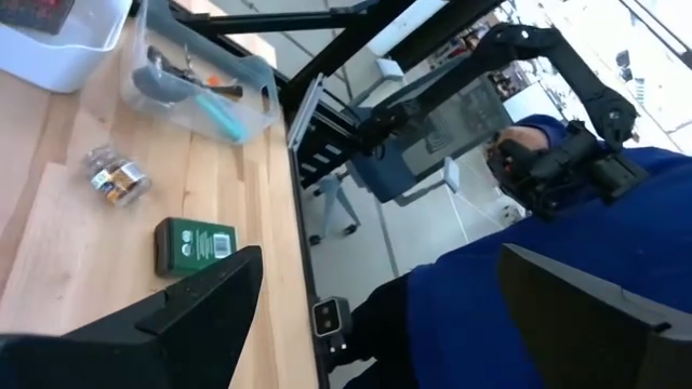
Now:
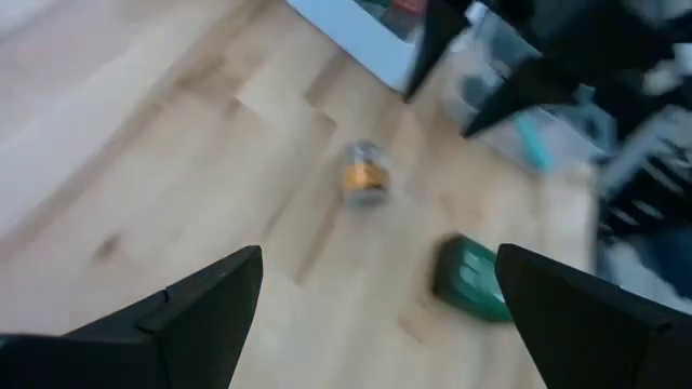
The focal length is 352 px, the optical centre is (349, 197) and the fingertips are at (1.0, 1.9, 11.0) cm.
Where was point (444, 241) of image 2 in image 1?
[159, 227]
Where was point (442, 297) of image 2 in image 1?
[164, 276]
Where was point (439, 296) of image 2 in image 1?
[162, 276]
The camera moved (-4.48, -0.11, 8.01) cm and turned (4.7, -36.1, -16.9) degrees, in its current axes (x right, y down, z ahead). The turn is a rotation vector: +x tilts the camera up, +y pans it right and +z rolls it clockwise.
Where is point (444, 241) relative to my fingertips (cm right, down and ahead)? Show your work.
In image 1: (159, 227)
Lens distortion: small
With the camera's turn undone = (159, 227) rotated by (-4.7, 36.1, 16.9) degrees = (389, 232)
Shift in x = 389 - 444 = -55 px
Pixels from centre = 389 - 349 = 40 px
Depth = (focal length * move right - pixels from centre * move ahead) / shift = (352 * (-4.48) - 40 * 8.01) / (-55) = (-1576.96 - 320.4) / (-55) = -1897.36 / (-55) = 34.5 cm
Right of the camera = (x - centre x) * depth / focal length = (444 - 349) * 34.5 / 352 = 9.3 cm
Down from the camera = (y - centre y) * depth / focal length = (241 - 197) * 34.5 / 352 = 4.3 cm
Offset = (right, down, depth) - fingertips = (9.3, 4.3, 34.5) - (1.0, 1.9, 11.0) = (8.3, 2.4, 23.5) cm
Between the fingers? no
